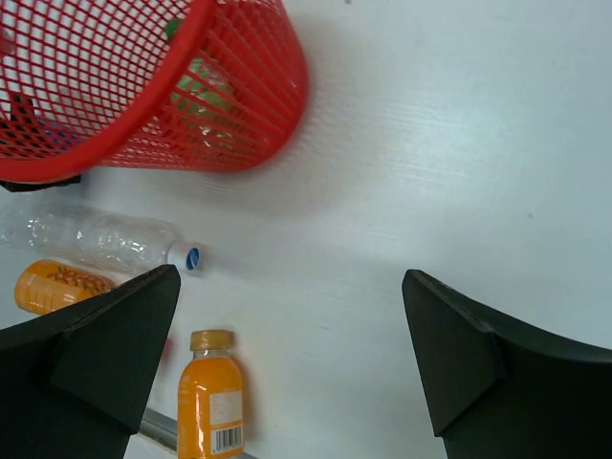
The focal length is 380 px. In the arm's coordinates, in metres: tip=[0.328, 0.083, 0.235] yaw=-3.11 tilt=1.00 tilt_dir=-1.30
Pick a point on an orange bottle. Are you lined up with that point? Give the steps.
Orange bottle: at (211, 432)
Spot straight below the gripper: (381, 268)
Offset right in the image ≈ -0.144 m
Offset up in the image ≈ -0.150 m
Image right, in the arm's axes = (cos(yaw), sin(yaw)) = (cos(-3.11), sin(-3.11)) = (-1.000, -0.032)
Image up, in the arm's axes = (-sin(yaw), cos(yaw)) = (0.032, -1.000)
Move = offset right × image right + offset up × image up = -0.144 × (-1.000, -0.032) + (-0.150) × (0.032, -1.000) = (0.139, 0.155) m
New position = tip + move = (0.328, 0.083) + (0.139, 0.155) = (0.467, 0.238) m
Length of the move = √(0.139² + 0.155²) = 0.208 m
Lined up (within 0.02 m)? 0.208 ≥ 0.02, so no
